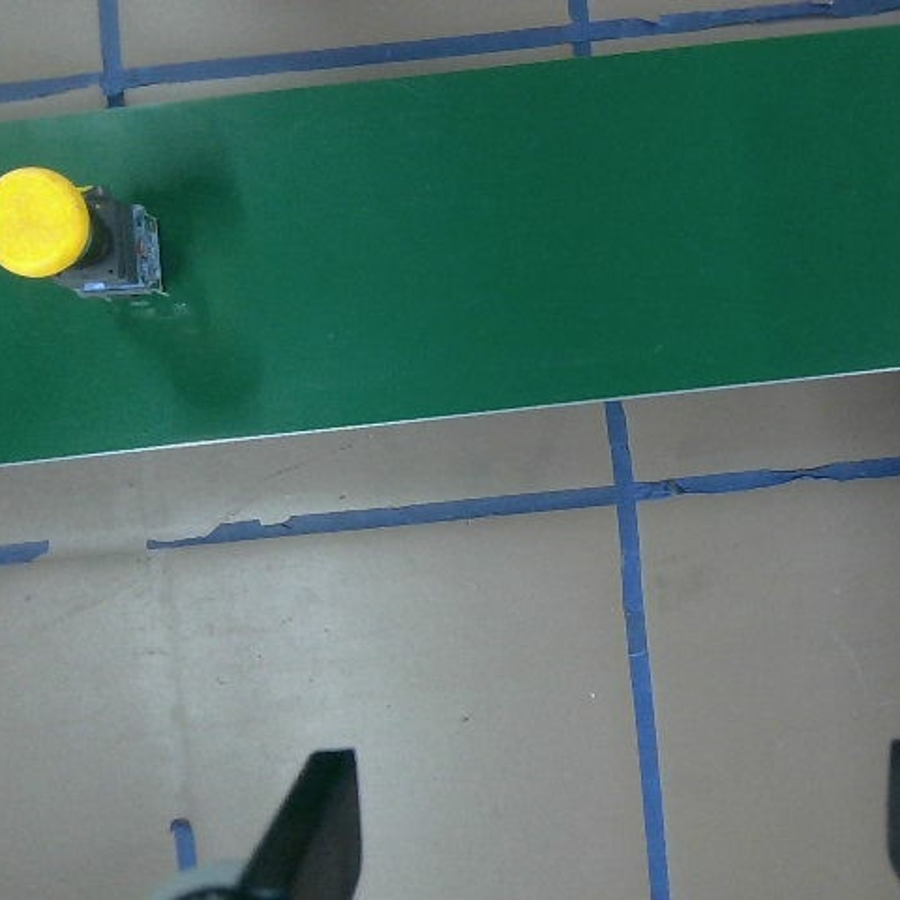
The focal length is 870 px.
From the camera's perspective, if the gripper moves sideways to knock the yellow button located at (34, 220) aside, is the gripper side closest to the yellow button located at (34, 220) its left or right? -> Left.
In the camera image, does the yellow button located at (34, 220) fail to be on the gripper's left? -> No.
